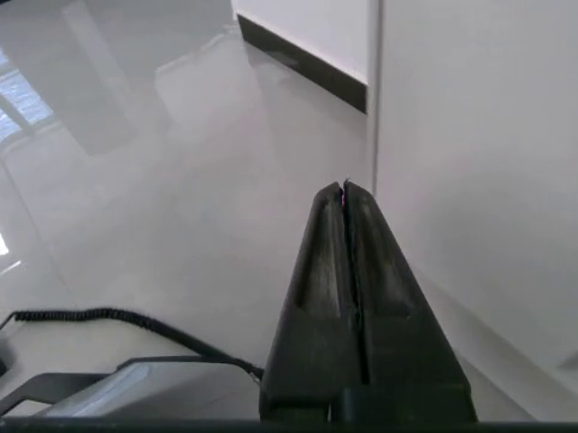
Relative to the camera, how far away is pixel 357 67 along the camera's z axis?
64.0 centimetres

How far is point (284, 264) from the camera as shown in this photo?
22.41 inches

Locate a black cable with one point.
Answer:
(111, 314)

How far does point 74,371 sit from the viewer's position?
553 mm

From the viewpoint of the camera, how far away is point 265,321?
1.728ft
